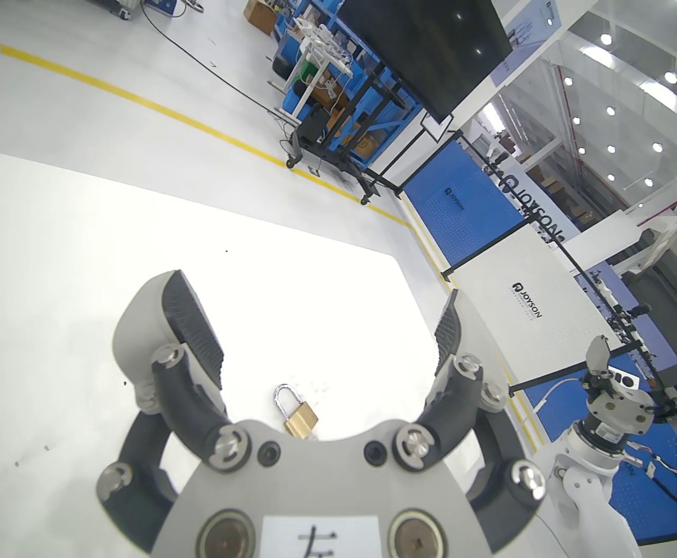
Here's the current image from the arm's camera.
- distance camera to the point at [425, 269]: 120.5 inches
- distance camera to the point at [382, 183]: 146.7 inches
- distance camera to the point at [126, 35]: 70.2 inches
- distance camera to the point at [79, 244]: 11.2 inches
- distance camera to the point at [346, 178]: 117.6 inches
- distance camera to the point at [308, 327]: 17.7 inches
